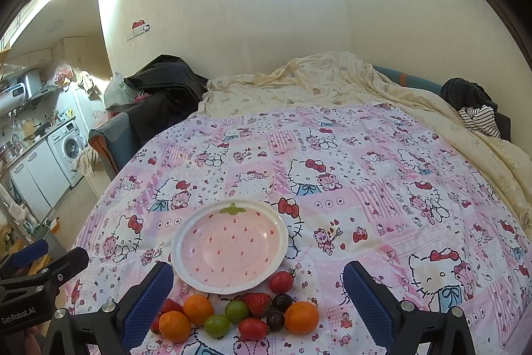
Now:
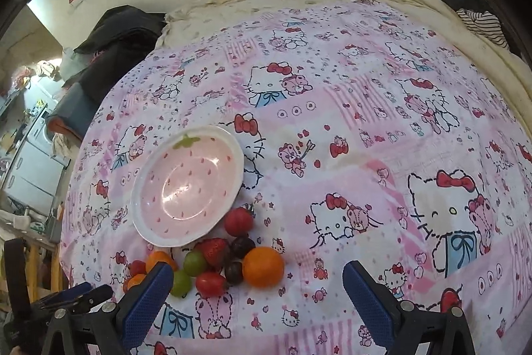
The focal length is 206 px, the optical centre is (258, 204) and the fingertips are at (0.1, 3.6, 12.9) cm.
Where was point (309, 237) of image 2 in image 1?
[338, 297]
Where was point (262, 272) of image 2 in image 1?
[303, 319]
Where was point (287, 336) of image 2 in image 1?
out of view
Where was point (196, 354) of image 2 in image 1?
out of view
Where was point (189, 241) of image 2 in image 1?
[231, 291]
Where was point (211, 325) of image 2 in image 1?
out of view
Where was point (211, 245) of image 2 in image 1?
[255, 298]
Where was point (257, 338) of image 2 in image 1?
out of view
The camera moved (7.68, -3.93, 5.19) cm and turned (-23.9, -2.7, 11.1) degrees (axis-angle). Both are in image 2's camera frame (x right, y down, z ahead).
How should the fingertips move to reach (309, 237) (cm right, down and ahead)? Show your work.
Same point in image 1: (338, 297)
Lens distortion: too large to triangulate
Depth ≈ 20.6 cm
Right of the camera ≈ 5.3 cm
Down from the camera ≈ 3.3 cm
Offset = (right, down, depth) - fingertips = (5.3, 3.3, 20.6) - (0.1, 3.6, 12.9) = (5.2, -0.3, 7.7) cm
Is that point where the fingertips would close? no
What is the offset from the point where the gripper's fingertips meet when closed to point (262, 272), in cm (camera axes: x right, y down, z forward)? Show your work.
Same point in image 1: (303, 319)
Lens distortion: too large to triangulate
Depth ≈ 18.9 cm
Right of the camera ≈ 0.4 cm
Down from the camera ≈ 6.4 cm
Offset = (right, down, depth) - fingertips = (0.4, 6.4, 18.9) - (0.1, 3.6, 12.9) = (0.3, 2.8, 6.0) cm
Is that point where the fingertips would close? no
